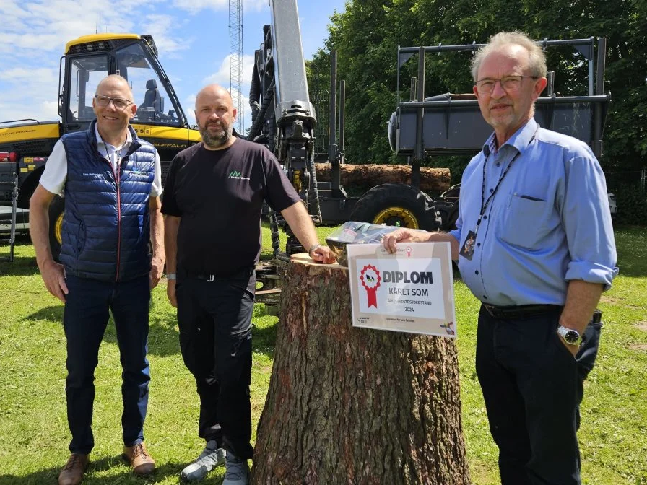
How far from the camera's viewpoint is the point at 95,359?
2677 millimetres

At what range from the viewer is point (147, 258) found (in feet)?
9.04

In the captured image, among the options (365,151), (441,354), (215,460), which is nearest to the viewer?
(441,354)

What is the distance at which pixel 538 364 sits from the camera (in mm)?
1792

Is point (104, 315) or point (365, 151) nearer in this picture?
point (104, 315)

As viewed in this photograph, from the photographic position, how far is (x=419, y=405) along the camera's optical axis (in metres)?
2.24

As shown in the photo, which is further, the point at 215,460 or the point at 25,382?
the point at 25,382

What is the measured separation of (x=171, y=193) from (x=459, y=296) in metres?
4.64

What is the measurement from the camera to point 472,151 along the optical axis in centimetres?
724

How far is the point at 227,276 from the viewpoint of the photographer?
8.45 ft

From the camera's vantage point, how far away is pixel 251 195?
8.50 feet

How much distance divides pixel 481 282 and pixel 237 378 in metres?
1.30

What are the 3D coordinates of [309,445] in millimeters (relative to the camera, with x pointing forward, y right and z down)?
(2295, -63, 880)

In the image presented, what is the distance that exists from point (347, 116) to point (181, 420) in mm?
24263

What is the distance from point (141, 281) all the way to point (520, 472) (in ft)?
6.44

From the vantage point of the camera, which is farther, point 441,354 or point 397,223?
point 397,223

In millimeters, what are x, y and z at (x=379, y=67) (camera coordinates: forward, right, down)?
(24356, 2512, -7960)

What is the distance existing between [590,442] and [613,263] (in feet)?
6.62

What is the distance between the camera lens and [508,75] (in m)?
1.81

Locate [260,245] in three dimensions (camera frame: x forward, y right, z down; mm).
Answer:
(2802, -338, 13)

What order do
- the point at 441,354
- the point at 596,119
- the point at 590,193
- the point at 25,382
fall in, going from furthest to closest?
the point at 596,119, the point at 25,382, the point at 441,354, the point at 590,193

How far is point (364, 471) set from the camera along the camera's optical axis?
2.21 meters

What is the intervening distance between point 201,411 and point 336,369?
1.01 metres
